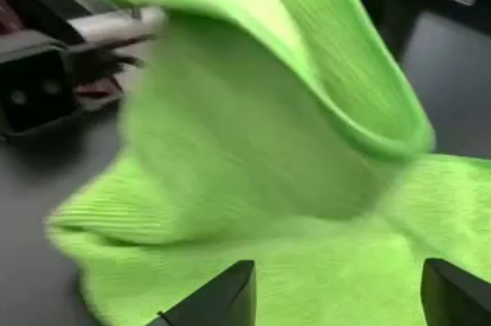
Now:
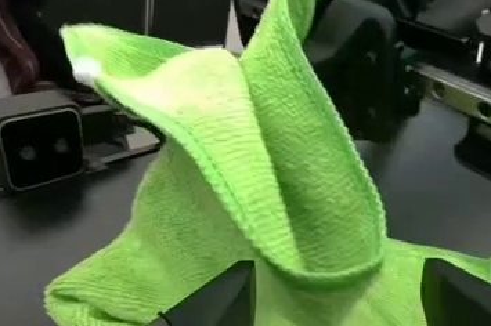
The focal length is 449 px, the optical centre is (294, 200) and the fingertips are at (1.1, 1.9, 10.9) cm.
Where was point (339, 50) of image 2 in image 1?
out of view
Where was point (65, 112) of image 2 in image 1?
[51, 51]
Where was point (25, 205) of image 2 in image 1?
[24, 151]
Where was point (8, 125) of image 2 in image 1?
out of view
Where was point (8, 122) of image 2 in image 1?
out of view
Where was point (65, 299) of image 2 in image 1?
[68, 229]
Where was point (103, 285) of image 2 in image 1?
[106, 212]
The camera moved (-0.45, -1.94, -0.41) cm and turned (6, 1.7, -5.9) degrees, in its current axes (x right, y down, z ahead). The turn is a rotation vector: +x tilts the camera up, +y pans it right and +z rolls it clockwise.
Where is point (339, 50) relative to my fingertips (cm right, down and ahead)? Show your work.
Same point in image 1: out of view, so can't triangulate
Depth by eye ≈ 16.4 cm
Right of the camera = (x - centre x) × depth / focal length = (339 - 294) × 16.4 / 449 = 1.6 cm
Down from the camera = (y - centre y) × depth / focal length = (50 - 200) × 16.4 / 449 = -5.5 cm
Offset = (right, down, depth) - fingertips = (1.6, -5.5, 16.4) - (1.1, 1.9, 10.9) = (0.5, -7.4, 5.5) cm
If I closed now, would that point be between the fingertips? no
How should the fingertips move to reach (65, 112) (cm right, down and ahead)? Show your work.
Same point in image 1: (51, 51)
Lens distortion: small
Without the rotation = (51, 51) rotated by (-6, -1.7, 5.9) degrees = (56, 75)
Disparity in y = 75 - 112 = -37 px
Pixels from centre = 75 - 200 = -125 px
Depth = (focal length × move down - pixels from centre × move ahead) / disparity = (449 × (-1.94) - (-125) × (-0.41)) / (-37) = (-871.06 - 51.25) / (-37) = -922.31 / (-37) = 24.9 cm
Right of the camera = (x - centre x) × depth / focal length = (65 - 294) × 24.9 / 449 = -12.7 cm
Down from the camera = (y - centre y) × depth / focal length = (112 - 200) × 24.9 / 449 = -4.9 cm
Offset = (right, down, depth) - fingertips = (-12.7, -4.9, 24.9) - (1.1, 1.9, 10.9) = (-13.8, -6.8, 14.0) cm
If I closed now, would that point be between the fingertips? no
